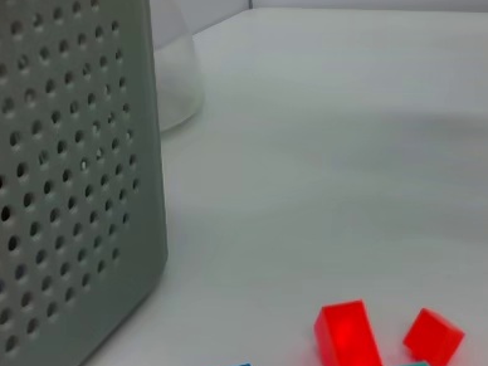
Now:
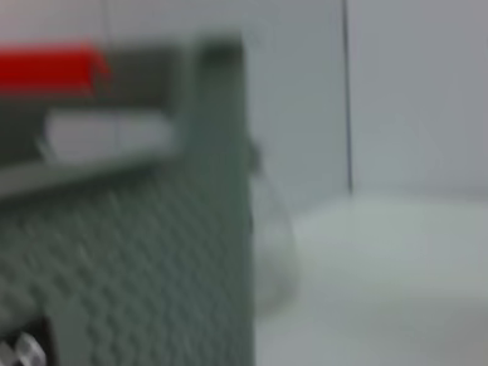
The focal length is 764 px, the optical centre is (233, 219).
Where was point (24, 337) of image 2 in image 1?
out of view
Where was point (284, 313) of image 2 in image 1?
[190, 135]
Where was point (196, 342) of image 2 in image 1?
[94, 163]
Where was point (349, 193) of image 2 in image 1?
[251, 5]
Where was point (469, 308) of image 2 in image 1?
[382, 119]
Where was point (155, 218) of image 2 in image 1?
[28, 10]
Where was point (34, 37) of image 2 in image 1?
out of view
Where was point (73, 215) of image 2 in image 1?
out of view
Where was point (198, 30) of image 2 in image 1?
out of view
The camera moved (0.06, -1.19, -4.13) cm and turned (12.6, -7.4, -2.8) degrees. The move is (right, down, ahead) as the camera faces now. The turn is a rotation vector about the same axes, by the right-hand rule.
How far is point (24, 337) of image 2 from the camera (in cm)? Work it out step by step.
In image 1: out of view, so can't triangulate
Depth by eye ~ 23.8 cm
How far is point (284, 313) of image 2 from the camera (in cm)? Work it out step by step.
In image 1: (190, 135)
Lens distortion: small
Corrected for the turn = (190, 135) rotated by (-12.6, 7.4, 2.8) degrees = (289, 304)
Disparity in y = 304 - 313 = -9 px, too small to triangulate
Depth by eye ~ 57.3 cm
